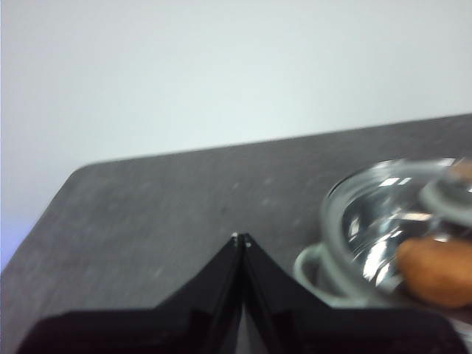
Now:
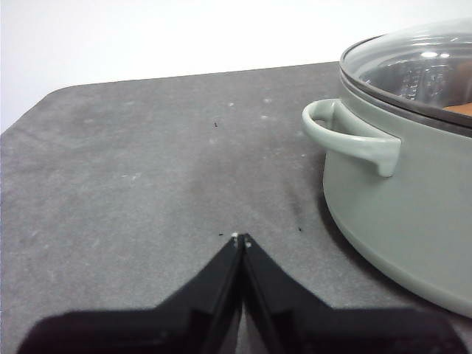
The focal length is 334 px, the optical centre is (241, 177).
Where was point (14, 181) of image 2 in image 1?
[55, 280]
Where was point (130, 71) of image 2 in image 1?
[145, 148]
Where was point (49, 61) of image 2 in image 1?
[73, 143]
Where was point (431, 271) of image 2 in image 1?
out of view
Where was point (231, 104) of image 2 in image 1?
[236, 185]
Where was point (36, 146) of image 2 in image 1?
[69, 238]
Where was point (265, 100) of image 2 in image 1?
[266, 181]
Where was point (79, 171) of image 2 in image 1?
[109, 267]
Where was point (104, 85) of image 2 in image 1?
[122, 162]
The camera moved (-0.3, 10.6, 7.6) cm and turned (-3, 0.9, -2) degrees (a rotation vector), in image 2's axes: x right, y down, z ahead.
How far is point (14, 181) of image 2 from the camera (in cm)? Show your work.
In image 1: (55, 280)
Lens distortion: small
Without the rotation = (55, 280) rotated by (3, -0.9, 2) degrees = (48, 255)
Shift in y = 255 − 181 = 74 px
Pixels from centre = 255 − 177 = 78 px
Depth = (focal length × move down − pixels from centre × move ahead) / shift = (334 × 10.6 − 78 × 7.6) / 74 = (3540.4 − 592.8) / 74 = 2947.6 / 74 = 39.8 cm
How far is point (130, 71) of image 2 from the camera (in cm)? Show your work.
In image 1: (145, 148)
Lens distortion: small
Without the rotation = (145, 148) rotated by (3, -0.9, 2) degrees = (140, 127)
Shift in y = 127 − 71 = 56 px
Pixels from centre = 127 − 177 = -50 px
Depth = (focal length × move down − pixels from centre × move ahead) / shift = (334 × 10.6 − (-50) × 7.6) / 56 = (3540.4 − (-380)) / 56 = 3920.4 / 56 = 70.0 cm
